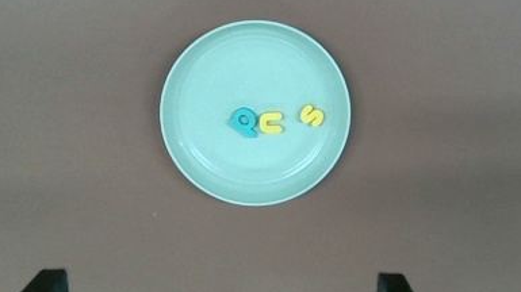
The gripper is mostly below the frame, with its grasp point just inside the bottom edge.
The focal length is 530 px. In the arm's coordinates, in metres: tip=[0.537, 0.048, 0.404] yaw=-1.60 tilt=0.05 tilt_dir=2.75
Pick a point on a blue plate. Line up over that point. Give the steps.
Blue plate: pixel (253, 106)
Going straight down, the gripper lands at: (254, 89)
Error right in the image: about -0.001 m
Error up in the image: about -0.018 m
Image right, in the arm's axes = (cos(yaw), sin(yaw)) = (cos(-1.60), sin(-1.60)) = (-0.029, -1.000)
Image up, in the arm's axes = (-sin(yaw), cos(yaw)) = (1.000, -0.029)
Move = error right * image right + error up * image up = -0.001 * (-0.029, -1.000) + (-0.018) * (1.000, -0.029) = (-0.018, 0.002) m
Goal = tip + move = (0.537, 0.048) + (-0.018, 0.002) = (0.519, 0.050) m
Distance to move = sqrt((-0.018)^2 + 0.002^2) = 0.018 m
Lined up before the move (within 0.02 m)? 0.018 < 0.02, so yes
